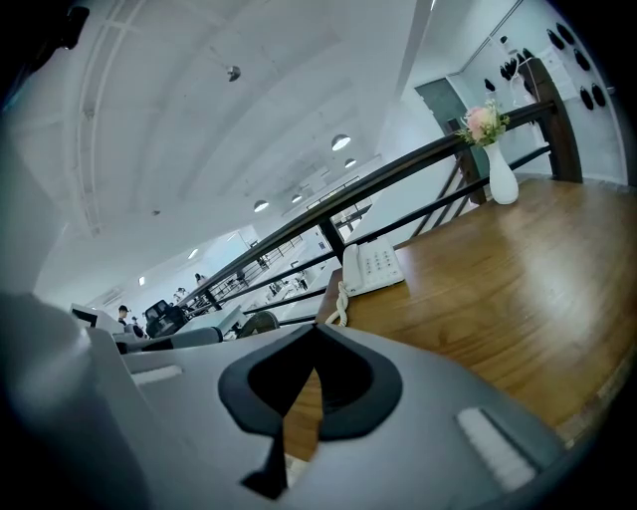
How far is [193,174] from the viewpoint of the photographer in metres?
3.240

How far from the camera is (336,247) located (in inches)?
35.27

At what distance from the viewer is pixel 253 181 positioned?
4864mm

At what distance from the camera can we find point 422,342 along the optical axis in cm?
25.3

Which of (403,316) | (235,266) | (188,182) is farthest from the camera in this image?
(188,182)

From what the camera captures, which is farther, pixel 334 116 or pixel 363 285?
pixel 334 116

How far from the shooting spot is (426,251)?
0.512 m

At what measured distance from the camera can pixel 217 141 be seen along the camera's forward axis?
9.792 ft

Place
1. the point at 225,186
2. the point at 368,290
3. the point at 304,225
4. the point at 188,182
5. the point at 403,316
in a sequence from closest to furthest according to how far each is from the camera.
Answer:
the point at 403,316
the point at 368,290
the point at 304,225
the point at 188,182
the point at 225,186

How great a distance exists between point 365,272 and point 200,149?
4791 millimetres

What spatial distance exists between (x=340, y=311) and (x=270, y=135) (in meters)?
5.035

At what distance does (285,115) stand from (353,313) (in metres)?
4.940

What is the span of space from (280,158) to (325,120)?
1930 mm

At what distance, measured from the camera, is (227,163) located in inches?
147.81

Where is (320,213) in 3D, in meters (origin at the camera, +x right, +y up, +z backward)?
(0.023, 0.220, -0.828)

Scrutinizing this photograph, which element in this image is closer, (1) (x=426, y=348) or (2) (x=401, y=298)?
(1) (x=426, y=348)

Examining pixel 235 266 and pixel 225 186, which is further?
pixel 225 186

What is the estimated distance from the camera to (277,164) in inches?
185.75

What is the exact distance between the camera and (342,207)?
2.632ft

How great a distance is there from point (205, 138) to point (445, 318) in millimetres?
4935

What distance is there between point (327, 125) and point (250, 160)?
2.658 metres

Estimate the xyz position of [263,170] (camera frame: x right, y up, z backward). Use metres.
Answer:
(-1.869, 2.861, -4.706)

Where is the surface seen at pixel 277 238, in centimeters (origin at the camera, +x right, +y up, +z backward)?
(-25.9, 9.3, -95.9)
